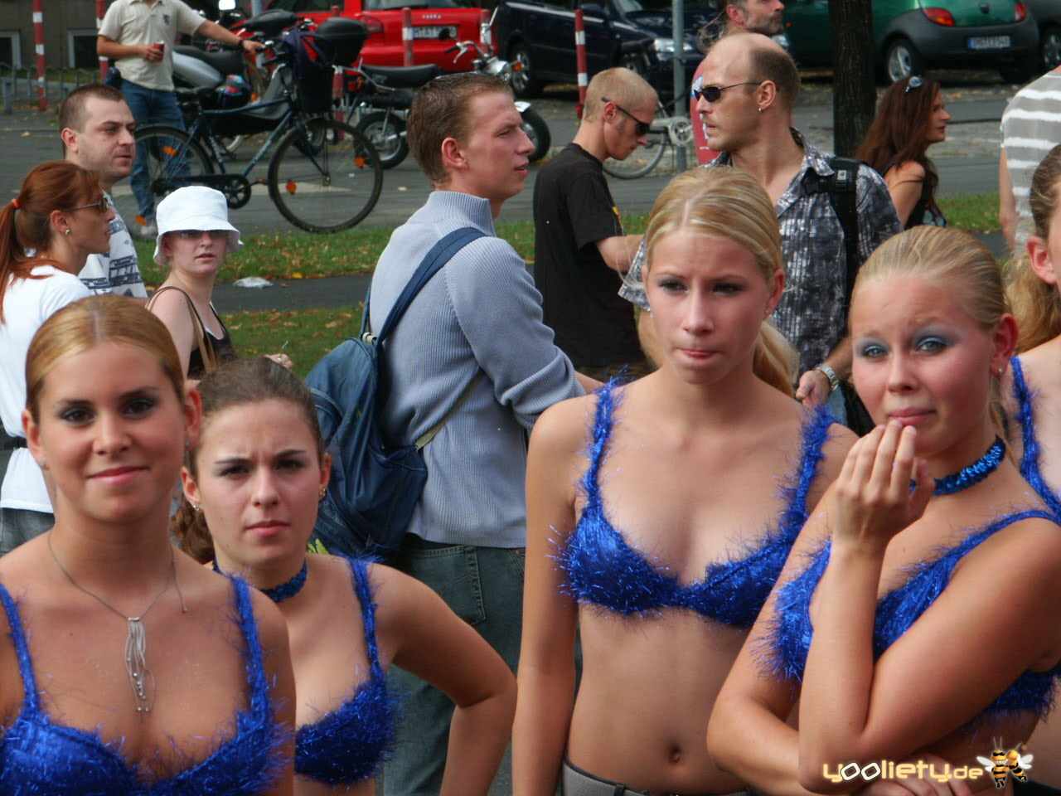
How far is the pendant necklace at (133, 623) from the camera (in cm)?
482.0
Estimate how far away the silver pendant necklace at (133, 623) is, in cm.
482.0
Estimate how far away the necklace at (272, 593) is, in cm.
538.0
